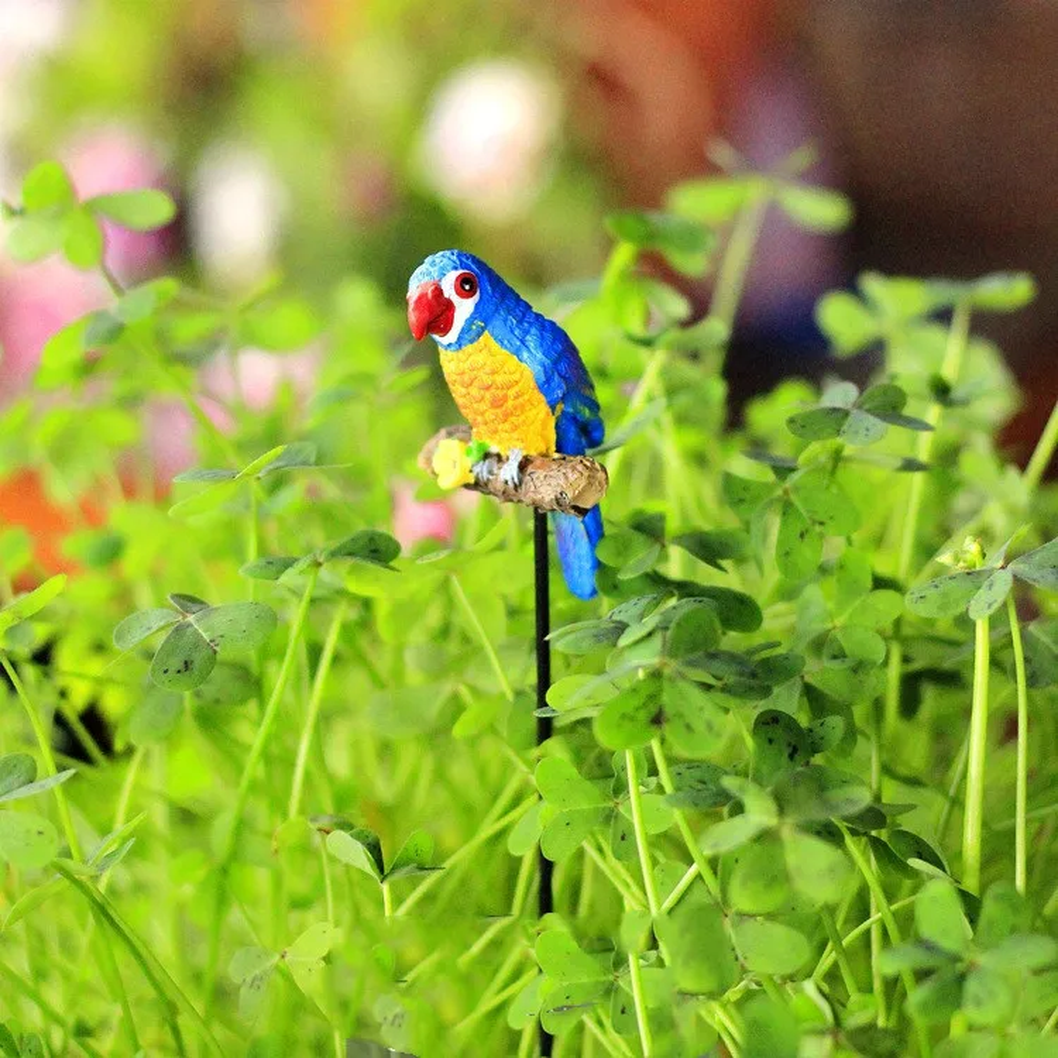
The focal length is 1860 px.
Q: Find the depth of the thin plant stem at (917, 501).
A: Its depth is about 40.8 centimeters.
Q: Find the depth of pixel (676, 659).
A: Its depth is about 29.9 centimeters.
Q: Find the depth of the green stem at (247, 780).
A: Its depth is about 34.3 centimeters.
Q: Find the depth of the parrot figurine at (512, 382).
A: Its depth is about 33.7 centimeters.
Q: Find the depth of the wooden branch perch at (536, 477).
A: Its depth is about 32.6 centimeters.
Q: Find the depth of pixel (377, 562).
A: Its depth is about 34.1 centimeters.
